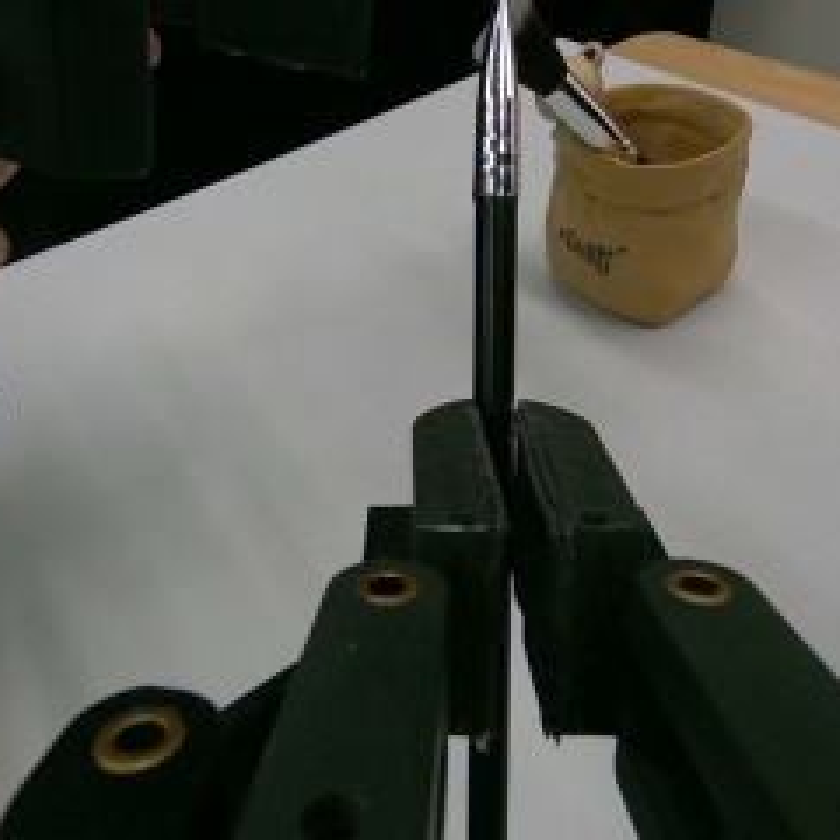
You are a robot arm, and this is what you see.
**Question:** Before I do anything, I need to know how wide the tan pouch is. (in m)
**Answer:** 0.075

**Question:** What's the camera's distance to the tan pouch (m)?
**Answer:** 0.294

